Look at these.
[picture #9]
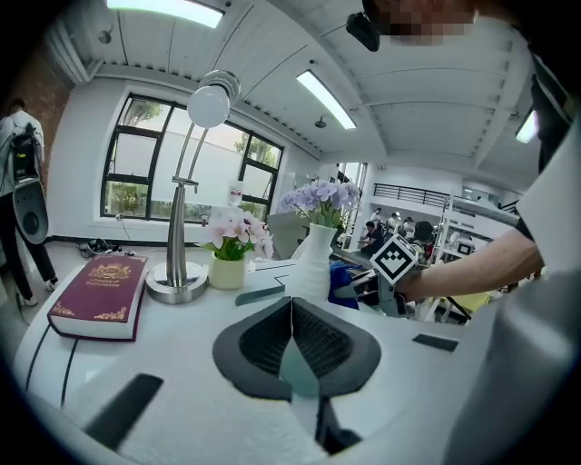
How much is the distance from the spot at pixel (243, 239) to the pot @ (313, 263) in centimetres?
approximately 16.2 centimetres
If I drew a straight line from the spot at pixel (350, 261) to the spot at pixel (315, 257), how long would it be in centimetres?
approximately 291.7 centimetres
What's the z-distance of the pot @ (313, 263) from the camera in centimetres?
approximately 28.0 centimetres
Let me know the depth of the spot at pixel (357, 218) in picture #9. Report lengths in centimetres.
approximately 339.0 centimetres
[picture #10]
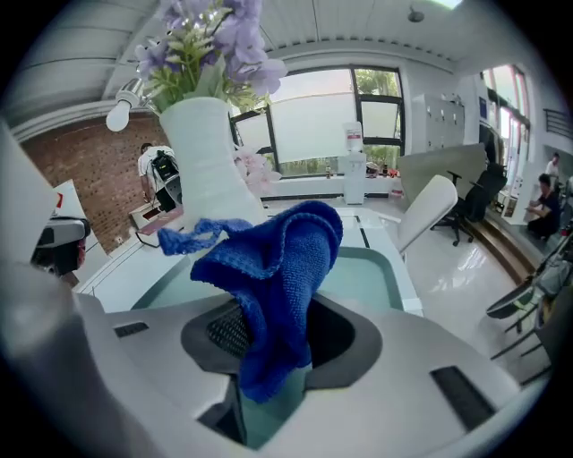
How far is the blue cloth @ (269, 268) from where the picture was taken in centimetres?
approximately 8.0 centimetres
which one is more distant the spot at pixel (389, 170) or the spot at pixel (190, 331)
the spot at pixel (389, 170)
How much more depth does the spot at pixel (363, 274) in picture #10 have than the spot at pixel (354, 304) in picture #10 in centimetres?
approximately 9.2 centimetres
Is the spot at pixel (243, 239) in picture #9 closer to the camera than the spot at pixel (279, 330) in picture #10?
no
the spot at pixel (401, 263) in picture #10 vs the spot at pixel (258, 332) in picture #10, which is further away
the spot at pixel (401, 263) in picture #10
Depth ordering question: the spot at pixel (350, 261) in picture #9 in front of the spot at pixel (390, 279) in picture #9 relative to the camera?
no
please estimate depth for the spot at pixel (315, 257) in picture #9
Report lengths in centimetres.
approximately 28.0 centimetres
